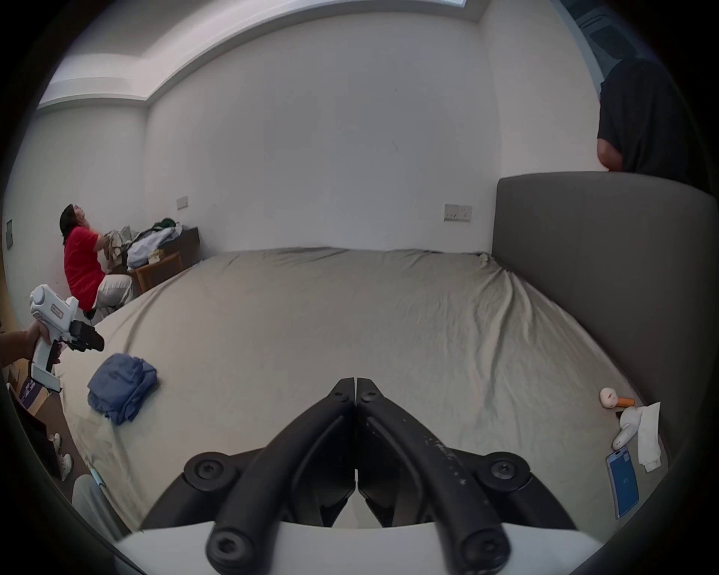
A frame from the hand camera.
- the point at x=291, y=109 depth beyond the point at x=327, y=452 (cm): 95.8
- proximity winner the point at x=329, y=153 vs the point at x=351, y=332: point at x=351, y=332
- the point at x=539, y=216 distance from lens (cm): 65.2
- the point at x=431, y=188 z distance from camera (cm): 113.8
